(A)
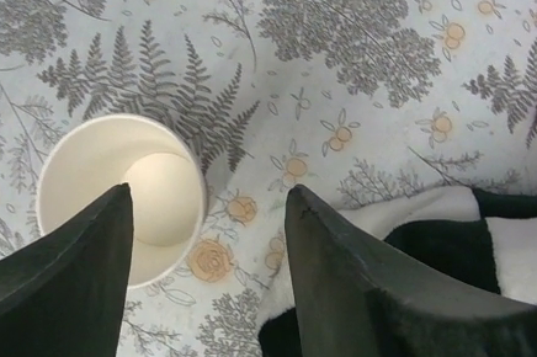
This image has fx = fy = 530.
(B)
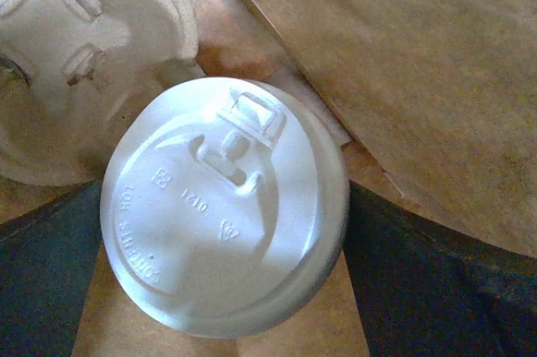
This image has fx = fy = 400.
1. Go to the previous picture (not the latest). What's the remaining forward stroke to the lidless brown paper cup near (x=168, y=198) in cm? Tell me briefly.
11.1 cm.
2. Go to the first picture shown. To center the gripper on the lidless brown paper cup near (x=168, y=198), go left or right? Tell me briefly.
Left, I think.
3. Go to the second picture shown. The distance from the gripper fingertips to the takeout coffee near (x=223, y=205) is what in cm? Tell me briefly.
Something like 3.4 cm.
